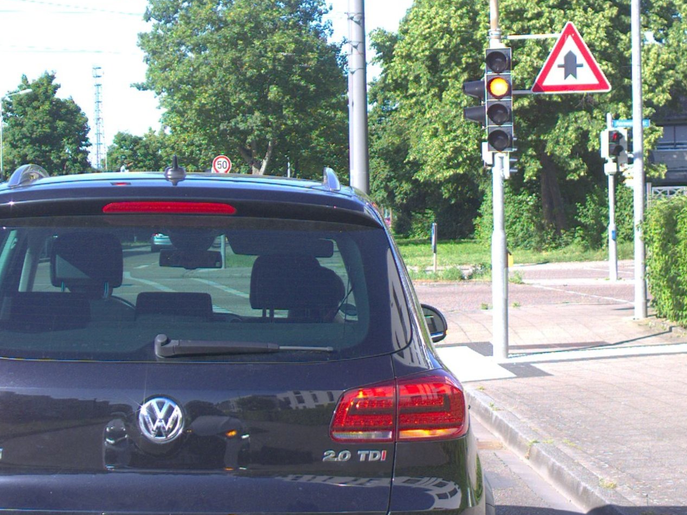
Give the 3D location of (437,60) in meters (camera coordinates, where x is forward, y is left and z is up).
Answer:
(51.55, -2.60, 5.42)

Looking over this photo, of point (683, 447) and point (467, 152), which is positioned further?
point (467, 152)

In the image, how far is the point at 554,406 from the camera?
14.4 m

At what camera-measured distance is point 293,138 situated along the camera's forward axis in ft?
225

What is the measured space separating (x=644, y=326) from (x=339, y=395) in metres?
18.6

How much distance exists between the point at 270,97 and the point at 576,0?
1751 centimetres

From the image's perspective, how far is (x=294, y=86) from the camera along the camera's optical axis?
219 feet

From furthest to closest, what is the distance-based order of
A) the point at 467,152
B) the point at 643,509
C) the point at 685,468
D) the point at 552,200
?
1. the point at 552,200
2. the point at 467,152
3. the point at 685,468
4. the point at 643,509

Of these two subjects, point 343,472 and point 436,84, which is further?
point 436,84

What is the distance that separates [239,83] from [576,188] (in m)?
19.5

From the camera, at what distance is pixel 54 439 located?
15.3ft

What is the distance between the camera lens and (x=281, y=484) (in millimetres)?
4685

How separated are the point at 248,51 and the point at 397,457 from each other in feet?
203

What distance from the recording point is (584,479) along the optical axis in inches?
414

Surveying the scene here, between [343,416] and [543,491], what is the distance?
6415mm

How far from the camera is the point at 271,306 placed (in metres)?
4.83

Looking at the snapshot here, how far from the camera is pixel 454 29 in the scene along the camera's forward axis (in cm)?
4856

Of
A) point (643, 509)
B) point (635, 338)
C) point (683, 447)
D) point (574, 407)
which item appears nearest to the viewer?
point (643, 509)

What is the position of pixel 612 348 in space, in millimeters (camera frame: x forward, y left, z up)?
(20547, -2956, -992)

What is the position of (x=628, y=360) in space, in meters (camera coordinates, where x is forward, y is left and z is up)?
(18.83, -2.87, -1.03)

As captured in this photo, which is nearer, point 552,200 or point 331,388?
point 331,388

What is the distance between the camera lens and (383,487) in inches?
188

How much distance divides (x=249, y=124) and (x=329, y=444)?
6321 centimetres
